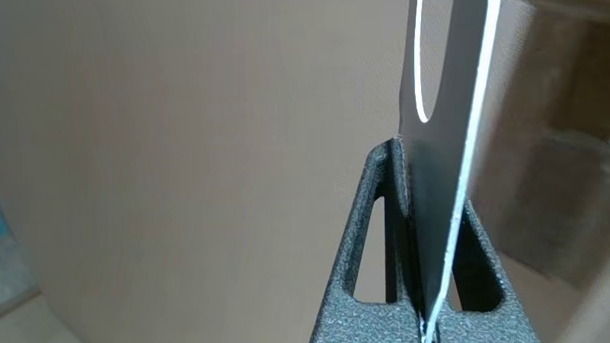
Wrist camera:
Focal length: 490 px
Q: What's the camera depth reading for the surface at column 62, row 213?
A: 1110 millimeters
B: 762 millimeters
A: B: 762 millimeters
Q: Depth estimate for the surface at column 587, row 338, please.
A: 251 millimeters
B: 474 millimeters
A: A: 251 millimeters
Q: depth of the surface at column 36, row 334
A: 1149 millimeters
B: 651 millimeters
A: A: 1149 millimeters
